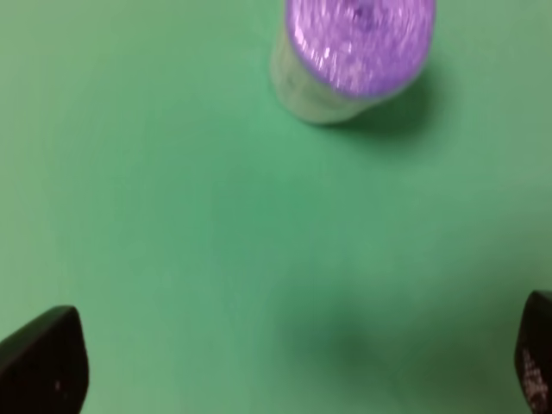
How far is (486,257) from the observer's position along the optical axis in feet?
1.134

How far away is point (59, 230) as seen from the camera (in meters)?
0.324

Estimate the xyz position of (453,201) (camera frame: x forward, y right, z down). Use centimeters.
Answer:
(34.3, 11.6, -0.2)

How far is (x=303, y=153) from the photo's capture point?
0.334 m

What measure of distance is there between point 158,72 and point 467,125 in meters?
0.200

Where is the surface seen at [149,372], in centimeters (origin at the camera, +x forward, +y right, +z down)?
(33.1, -7.8, 10.5)

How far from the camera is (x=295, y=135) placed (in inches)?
13.13

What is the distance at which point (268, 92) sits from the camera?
0.331 m

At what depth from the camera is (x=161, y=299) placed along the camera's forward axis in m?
0.330

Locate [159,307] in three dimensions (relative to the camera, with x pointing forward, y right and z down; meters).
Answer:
(0.330, -0.072, 0.065)

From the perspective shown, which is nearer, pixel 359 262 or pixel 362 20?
pixel 362 20

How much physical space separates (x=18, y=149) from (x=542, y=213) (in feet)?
1.095

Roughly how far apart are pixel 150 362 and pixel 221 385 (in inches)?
1.84

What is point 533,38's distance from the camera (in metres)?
0.345

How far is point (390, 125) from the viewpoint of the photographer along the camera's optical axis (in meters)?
0.338

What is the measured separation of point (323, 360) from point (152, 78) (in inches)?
8.23

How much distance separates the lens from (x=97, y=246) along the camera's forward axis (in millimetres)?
326

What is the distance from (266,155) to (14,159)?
0.502ft

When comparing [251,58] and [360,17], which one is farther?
[251,58]

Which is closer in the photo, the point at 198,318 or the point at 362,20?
the point at 362,20

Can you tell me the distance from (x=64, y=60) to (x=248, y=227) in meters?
0.151
